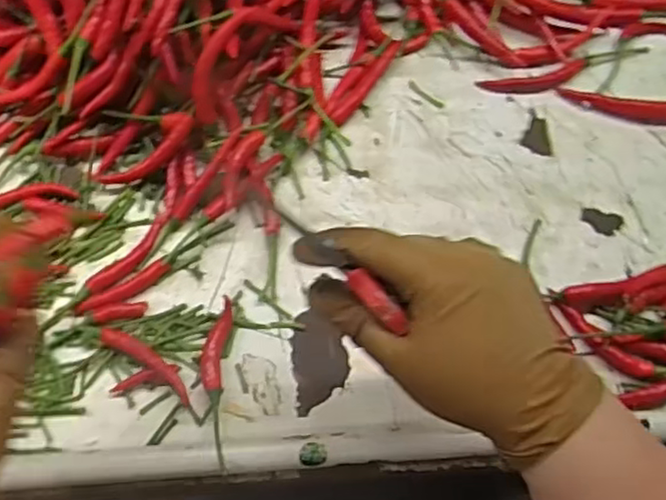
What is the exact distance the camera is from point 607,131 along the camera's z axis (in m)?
0.557

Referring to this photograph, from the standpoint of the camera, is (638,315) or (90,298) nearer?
(90,298)

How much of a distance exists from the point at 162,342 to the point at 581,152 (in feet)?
1.092

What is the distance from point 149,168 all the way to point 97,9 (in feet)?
0.339

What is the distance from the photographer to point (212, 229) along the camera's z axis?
456 mm

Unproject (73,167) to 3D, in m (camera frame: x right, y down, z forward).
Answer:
(-0.182, -0.057, 0.471)

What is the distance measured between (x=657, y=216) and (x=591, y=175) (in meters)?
0.054

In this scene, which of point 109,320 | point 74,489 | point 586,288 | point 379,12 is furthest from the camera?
point 379,12

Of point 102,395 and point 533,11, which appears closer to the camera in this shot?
point 102,395

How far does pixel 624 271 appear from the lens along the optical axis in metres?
0.507

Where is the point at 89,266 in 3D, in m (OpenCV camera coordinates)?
(-0.163, 0.011, 0.443)

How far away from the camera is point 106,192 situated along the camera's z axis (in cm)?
46.8

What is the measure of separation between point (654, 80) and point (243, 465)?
42.3cm

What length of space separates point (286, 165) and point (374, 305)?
0.641 ft

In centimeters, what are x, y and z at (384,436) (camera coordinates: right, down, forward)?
(3.0, 11.1, 40.3)

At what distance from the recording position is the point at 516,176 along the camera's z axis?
520 millimetres

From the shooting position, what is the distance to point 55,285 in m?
0.431

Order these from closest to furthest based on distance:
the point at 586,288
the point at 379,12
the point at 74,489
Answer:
1. the point at 74,489
2. the point at 586,288
3. the point at 379,12

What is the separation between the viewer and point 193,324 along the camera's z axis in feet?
1.421

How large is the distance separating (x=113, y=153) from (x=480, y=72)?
11.05 inches

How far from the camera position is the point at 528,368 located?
0.989ft

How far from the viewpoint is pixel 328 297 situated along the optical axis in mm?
328
